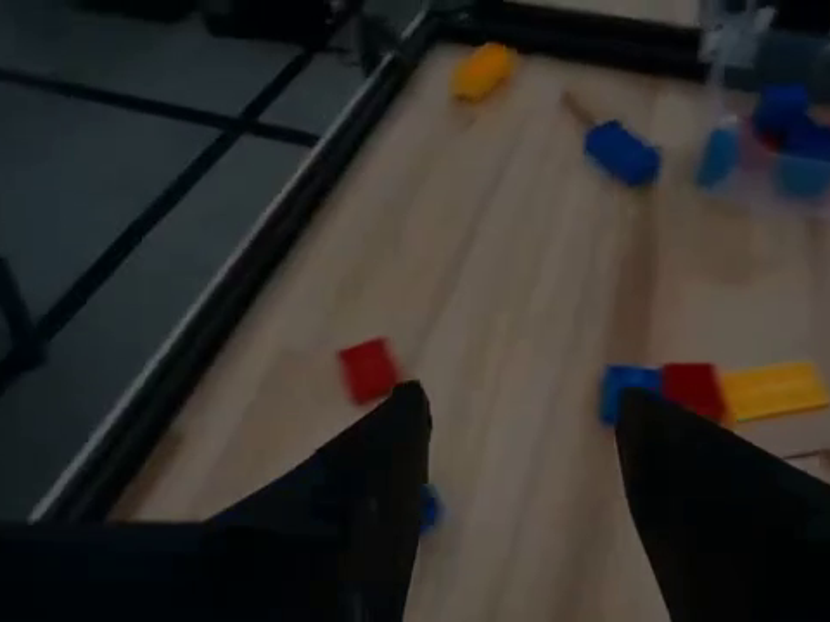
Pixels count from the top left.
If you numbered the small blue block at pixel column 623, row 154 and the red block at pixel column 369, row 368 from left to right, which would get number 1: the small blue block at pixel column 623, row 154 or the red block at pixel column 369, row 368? the red block
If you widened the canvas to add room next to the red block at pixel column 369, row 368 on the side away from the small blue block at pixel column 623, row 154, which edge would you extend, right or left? left
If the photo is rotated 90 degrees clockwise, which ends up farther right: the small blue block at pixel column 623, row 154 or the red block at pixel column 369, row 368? the small blue block
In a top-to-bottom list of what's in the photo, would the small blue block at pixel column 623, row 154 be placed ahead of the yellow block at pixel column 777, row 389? yes
